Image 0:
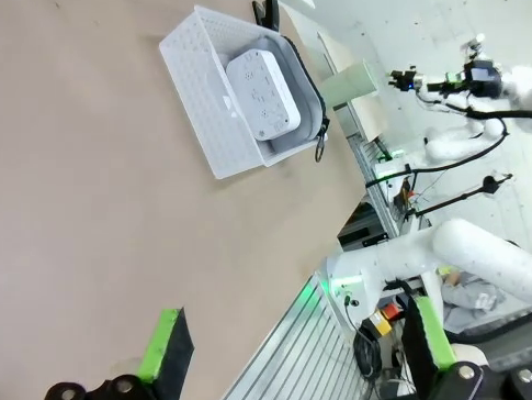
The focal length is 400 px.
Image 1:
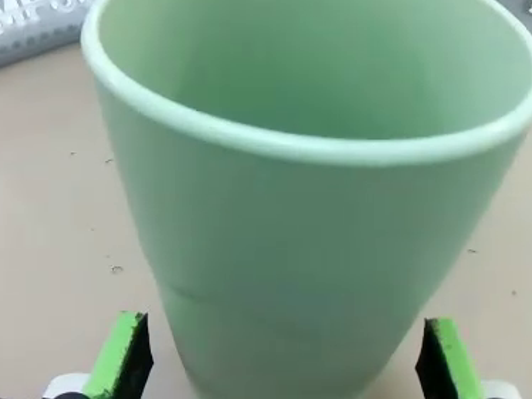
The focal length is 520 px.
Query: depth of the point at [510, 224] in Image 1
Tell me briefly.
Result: It's roughly 27.4 centimeters from the lens.
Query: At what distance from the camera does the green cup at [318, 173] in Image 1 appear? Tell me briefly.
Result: 6.4 centimeters or so.
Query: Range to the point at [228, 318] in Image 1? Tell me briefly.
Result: Roughly 9.8 centimeters.
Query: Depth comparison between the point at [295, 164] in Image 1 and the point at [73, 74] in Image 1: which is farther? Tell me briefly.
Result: The point at [73, 74] in Image 1 is the farther one.
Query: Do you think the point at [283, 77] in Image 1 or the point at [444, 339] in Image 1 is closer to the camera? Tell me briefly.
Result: Should be the point at [444, 339] in Image 1.
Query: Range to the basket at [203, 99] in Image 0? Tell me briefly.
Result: About 46.4 centimeters.
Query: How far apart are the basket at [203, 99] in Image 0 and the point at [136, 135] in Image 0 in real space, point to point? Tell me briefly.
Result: Around 10.8 centimeters, point to point.
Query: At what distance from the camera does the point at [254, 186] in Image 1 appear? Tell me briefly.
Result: Approximately 6.8 centimeters.
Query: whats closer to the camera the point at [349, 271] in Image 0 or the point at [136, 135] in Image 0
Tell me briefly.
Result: The point at [136, 135] in Image 0 is closer.
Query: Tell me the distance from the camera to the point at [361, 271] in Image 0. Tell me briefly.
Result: 99.3 centimeters.
